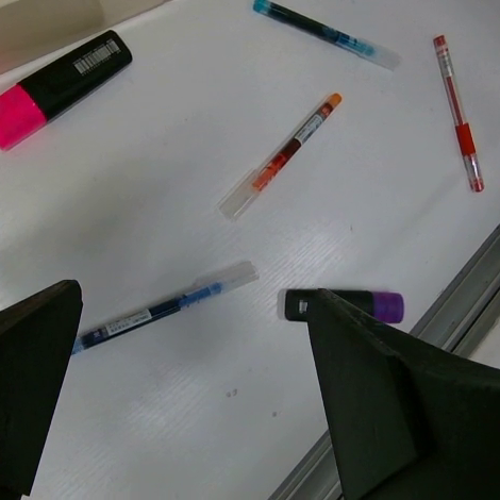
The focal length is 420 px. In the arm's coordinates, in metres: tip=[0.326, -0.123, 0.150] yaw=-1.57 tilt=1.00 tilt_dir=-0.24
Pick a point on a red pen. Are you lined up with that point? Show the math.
Red pen: at (462, 128)
Spot straight below the gripper: (129, 287)
Gap right in the image ~ 0.307 m
Gap up in the image ~ 0.149 m
Image right, in the arm's axes = (cos(yaw), sin(yaw)) = (cos(-1.57), sin(-1.57)) = (0.001, -1.000)
Image up, in the arm's axes = (-sin(yaw), cos(yaw)) = (1.000, 0.001)
Move = gap right * image right + gap up * image up = 0.307 * (0.001, -1.000) + 0.149 * (1.000, 0.001) = (0.149, -0.307) m
Target = tip + move = (0.326, -0.123) + (0.149, -0.307) = (0.475, -0.430) m
Length of the move = sqrt(0.149**2 + (-0.307)**2) = 0.341 m
Lined up (within 0.02 m)? 0.341 >= 0.02, so no
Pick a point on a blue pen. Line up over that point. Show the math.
Blue pen: at (243, 273)
Spot straight below the gripper: (129, 287)
Gap right in the image ~ 0.084 m
Gap up in the image ~ 0.010 m
Image right, in the arm's axes = (cos(yaw), sin(yaw)) = (cos(-1.57), sin(-1.57)) = (0.001, -1.000)
Image up, in the arm's axes = (-sin(yaw), cos(yaw)) = (1.000, 0.001)
Move = gap right * image right + gap up * image up = 0.084 * (0.001, -1.000) + 0.010 * (1.000, 0.001) = (0.010, -0.084) m
Target = tip + move = (0.326, -0.123) + (0.010, -0.084) = (0.336, -0.207) m
Length of the move = sqrt(0.010**2 + (-0.084)**2) = 0.085 m
Lined up to begin with (within 0.02 m)? 0.085 >= 0.02, so no
